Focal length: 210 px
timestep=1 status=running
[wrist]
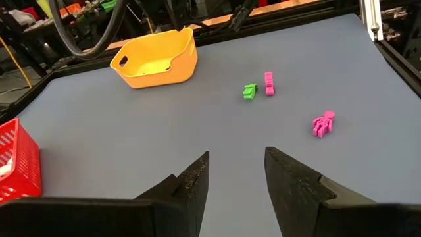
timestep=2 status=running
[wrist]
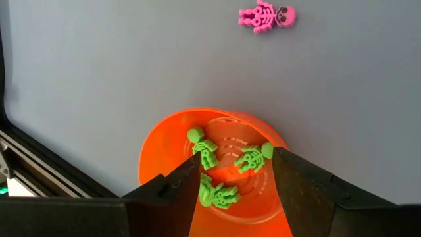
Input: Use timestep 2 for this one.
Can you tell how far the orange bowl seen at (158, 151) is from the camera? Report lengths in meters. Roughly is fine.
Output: 0.16
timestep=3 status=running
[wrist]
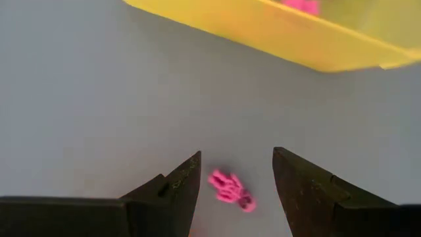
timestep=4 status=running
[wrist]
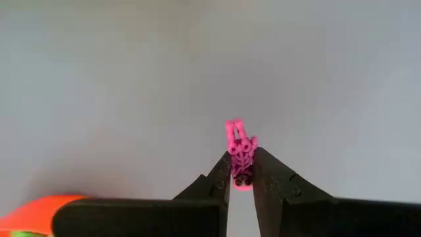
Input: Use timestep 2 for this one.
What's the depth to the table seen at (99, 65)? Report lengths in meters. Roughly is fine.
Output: 0.21
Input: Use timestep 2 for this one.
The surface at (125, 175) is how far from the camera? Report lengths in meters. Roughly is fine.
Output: 0.24
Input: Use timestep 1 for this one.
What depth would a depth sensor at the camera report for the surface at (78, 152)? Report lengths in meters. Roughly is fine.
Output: 0.32
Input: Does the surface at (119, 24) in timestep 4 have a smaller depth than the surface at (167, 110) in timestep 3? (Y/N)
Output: Y
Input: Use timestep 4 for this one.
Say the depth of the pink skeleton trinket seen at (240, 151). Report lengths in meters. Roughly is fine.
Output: 0.10
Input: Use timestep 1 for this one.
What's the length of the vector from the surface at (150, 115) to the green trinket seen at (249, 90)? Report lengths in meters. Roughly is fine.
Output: 0.16
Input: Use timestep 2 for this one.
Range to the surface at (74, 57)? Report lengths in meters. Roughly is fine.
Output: 0.23
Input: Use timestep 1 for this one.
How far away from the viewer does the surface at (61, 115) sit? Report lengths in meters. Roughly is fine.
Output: 0.42
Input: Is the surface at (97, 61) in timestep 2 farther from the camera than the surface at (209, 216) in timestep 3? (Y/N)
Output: Y
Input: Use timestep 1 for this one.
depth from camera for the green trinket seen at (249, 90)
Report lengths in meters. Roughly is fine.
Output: 0.30
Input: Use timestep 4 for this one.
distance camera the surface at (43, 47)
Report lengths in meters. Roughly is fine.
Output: 0.13
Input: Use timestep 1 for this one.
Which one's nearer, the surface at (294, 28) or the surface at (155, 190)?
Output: surface at (155, 190)
